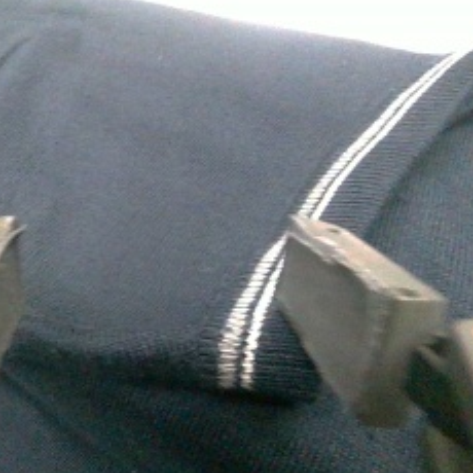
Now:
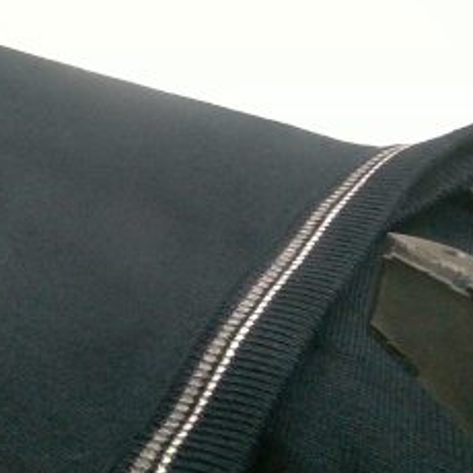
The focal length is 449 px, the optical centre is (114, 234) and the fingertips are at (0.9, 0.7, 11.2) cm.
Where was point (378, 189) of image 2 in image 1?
[451, 80]
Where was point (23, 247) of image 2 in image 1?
[138, 136]
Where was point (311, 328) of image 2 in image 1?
[397, 177]
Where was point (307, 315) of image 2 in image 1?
[393, 169]
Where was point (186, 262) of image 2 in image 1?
[281, 141]
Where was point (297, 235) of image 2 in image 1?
[379, 118]
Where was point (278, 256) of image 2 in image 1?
[364, 132]
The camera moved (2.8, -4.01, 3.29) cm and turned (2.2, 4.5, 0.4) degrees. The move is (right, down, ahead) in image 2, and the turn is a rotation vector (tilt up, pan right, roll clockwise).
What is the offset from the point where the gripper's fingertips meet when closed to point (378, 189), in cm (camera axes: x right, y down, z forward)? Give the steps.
Match in image 1: (451, 80)
Lens distortion: small
With the camera's turn undone = (451, 80) rotated by (-2.2, -4.5, -0.4) degrees = (394, 104)
Disparity in y = 104 - 189 = -85 px
Pixels from centre = 104 - 234 = -130 px
Depth = (focal length * move down - pixels from centre * move ahead) / disparity = (449 * (-4.01) - (-130) * 3.29) / (-85) = (-1800.49 - (-427.7)) / (-85) = -1372.79 / (-85) = 16.2 cm
Right of the camera = (x - centre x) * depth / focal length = (378 - 114) * 16.2 / 449 = 9.5 cm
Down from the camera = (y - centre y) * depth / focal length = (189 - 234) * 16.2 / 449 = -1.6 cm
Offset = (right, down, depth) - fingertips = (9.5, -1.6, 16.2) - (0.9, 0.7, 11.2) = (8.6, -2.3, 5.0) cm
Would closing now pinch that exact spot? no
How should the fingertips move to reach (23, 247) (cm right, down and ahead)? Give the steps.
Match in image 1: (138, 136)
Lens distortion: small
With the camera's turn undone = (138, 136) rotated by (-2.2, -4.5, -0.4) degrees = (102, 154)
Disparity in y = 154 - 247 = -93 px
Pixels from centre = 154 - 234 = -80 px
Depth = (focal length * move down - pixels from centre * move ahead) / disparity = (449 * (-4.01) - (-80) * 3.29) / (-93) = (-1800.49 - (-263.2)) / (-93) = -1537.29 / (-93) = 16.5 cm
Right of the camera = (x - centre x) * depth / focal length = (23 - 114) * 16.5 / 449 = -3.3 cm
Down from the camera = (y - centre y) * depth / focal length = (247 - 234) * 16.5 / 449 = 0.5 cm
Offset = (right, down, depth) - fingertips = (-3.3, 0.5, 16.5) - (0.9, 0.7, 11.2) = (-4.2, -0.2, 5.3) cm
Would closing now pinch that exact spot? no
